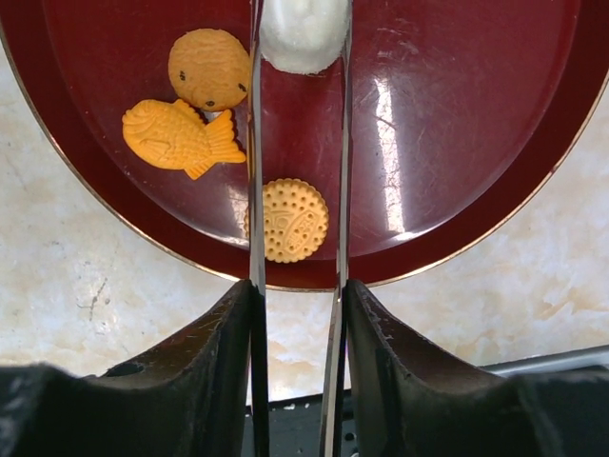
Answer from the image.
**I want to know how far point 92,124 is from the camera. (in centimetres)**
It's roughly 22.5 centimetres from the lens.

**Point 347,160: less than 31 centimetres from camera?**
yes

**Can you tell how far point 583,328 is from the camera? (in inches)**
About 10.9 inches.

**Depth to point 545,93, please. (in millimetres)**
Point 545,93 sits about 229 millimetres away.

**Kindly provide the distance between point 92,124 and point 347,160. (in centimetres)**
14.1 centimetres or so.

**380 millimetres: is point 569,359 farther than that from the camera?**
no

